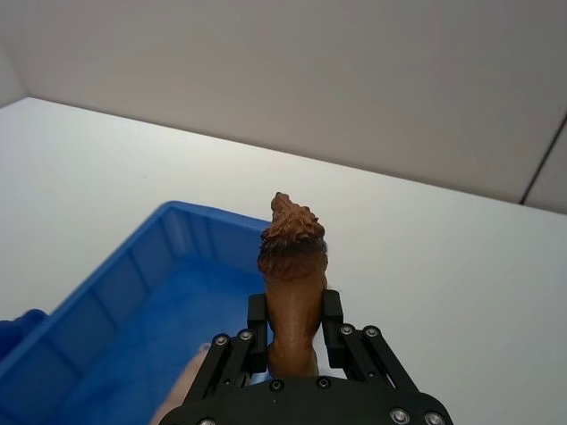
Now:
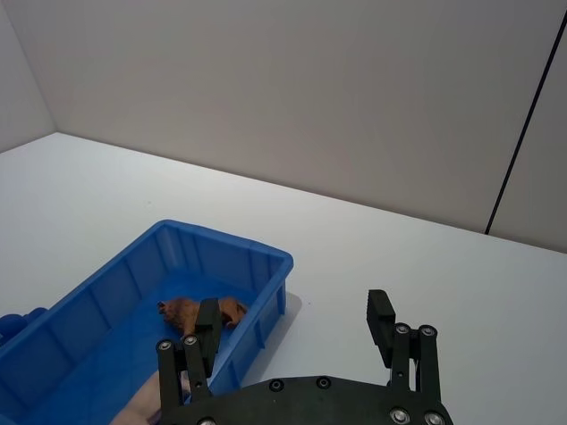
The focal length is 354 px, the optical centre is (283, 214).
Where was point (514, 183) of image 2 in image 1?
[561, 150]
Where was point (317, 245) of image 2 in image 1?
[340, 222]
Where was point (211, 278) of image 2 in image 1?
[226, 265]
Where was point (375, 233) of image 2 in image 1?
[401, 207]
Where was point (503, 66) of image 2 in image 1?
out of view
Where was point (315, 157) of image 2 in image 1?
[331, 123]
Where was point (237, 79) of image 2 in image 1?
[240, 31]
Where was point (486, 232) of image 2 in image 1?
[522, 202]
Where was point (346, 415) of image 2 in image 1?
on the gripper
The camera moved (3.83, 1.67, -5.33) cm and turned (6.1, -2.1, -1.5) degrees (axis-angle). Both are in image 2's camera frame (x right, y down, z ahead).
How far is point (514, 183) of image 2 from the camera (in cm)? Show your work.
In image 1: (561, 150)
Lens distortion: small
Without the rotation = (561, 150) rotated by (-6.1, 2.1, 1.5) degrees = (580, 195)
Shift in x = 580 - 514 = 66 px
Pixels from centre = 580 - 283 = 297 px
Depth = (focal length * move right - pixels from centre * move ahead) / shift = (354 * 3.83 - 297 * (-5.33)) / 66 = (1355.82 - (-1583.01)) / 66 = 2938.83 / 66 = 44.5 cm
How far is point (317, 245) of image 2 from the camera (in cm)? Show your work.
In image 1: (340, 222)
Lens distortion: small
Without the rotation = (340, 222) rotated by (-6.1, 2.1, 1.5) degrees = (353, 262)
Shift in x = 353 - 317 = 36 px
Pixels from centre = 353 - 283 = 70 px
Depth = (focal length * move right - pixels from centre * move ahead) / shift = (354 * 3.83 - 70 * (-5.33)) / 36 = (1355.82 - (-373.1)) / 36 = 1728.92 / 36 = 48.0 cm
